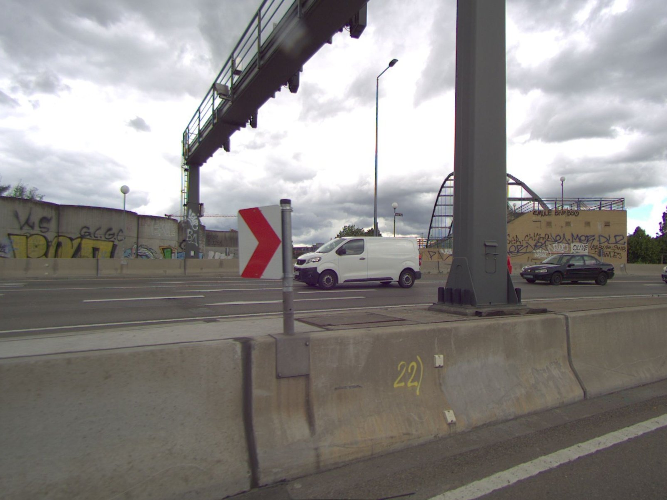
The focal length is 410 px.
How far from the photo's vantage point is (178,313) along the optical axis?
338 inches

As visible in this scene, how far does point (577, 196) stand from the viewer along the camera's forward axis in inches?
1195

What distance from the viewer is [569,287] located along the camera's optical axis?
1635cm

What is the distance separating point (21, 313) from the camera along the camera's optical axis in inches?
326

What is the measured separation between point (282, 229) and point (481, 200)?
2.71m

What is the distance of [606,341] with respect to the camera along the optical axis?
479 cm

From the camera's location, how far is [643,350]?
513 cm

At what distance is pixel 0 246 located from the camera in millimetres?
20156

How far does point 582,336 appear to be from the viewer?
4.56m

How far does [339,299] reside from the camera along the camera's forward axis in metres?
11.4

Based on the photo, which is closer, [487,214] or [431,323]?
[431,323]

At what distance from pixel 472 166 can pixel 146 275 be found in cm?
1615

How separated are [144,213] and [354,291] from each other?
785 inches

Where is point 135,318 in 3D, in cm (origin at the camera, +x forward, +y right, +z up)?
(802, -386, -129)

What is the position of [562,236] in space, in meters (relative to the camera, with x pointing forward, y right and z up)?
(30.38, 16.99, 0.98)

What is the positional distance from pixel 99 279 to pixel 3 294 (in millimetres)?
4508

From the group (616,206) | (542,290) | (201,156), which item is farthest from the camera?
(616,206)

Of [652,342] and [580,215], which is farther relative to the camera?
[580,215]

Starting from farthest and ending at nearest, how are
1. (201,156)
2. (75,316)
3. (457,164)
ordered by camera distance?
1. (201,156)
2. (75,316)
3. (457,164)

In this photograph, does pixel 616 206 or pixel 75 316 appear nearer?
pixel 75 316

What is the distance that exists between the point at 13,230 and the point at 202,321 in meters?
18.6

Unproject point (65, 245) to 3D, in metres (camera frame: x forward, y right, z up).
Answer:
(22.89, -14.91, 0.23)

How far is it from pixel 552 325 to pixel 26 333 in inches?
301
